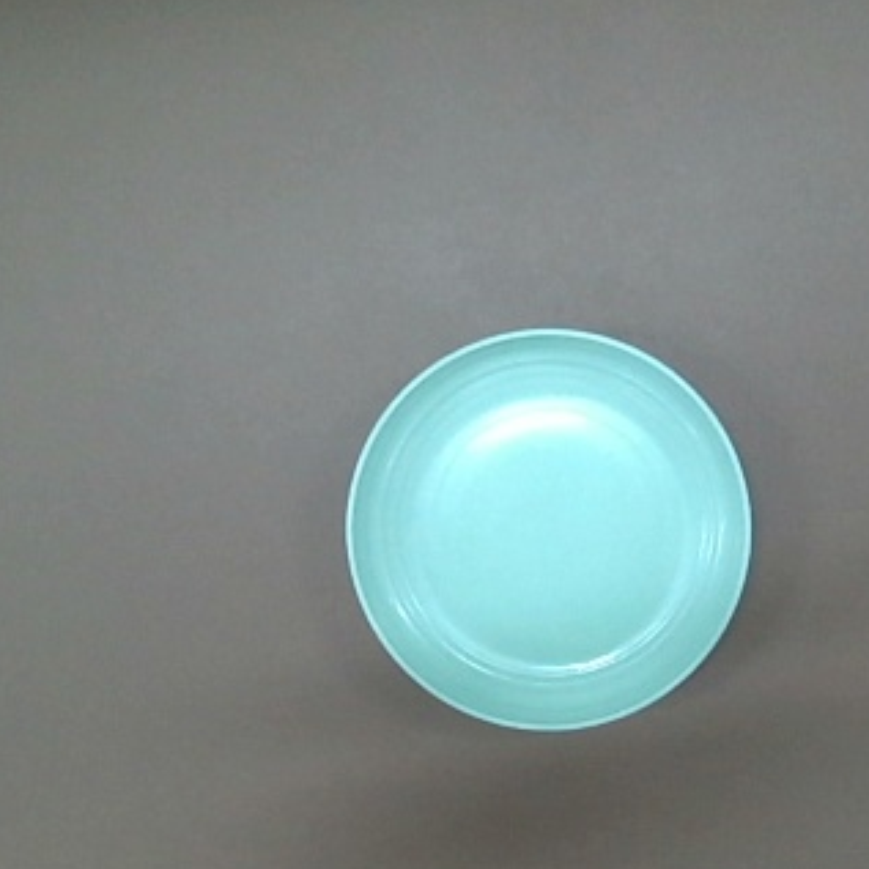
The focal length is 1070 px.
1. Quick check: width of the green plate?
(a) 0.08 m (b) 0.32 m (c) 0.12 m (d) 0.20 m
d
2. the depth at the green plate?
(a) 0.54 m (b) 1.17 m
a
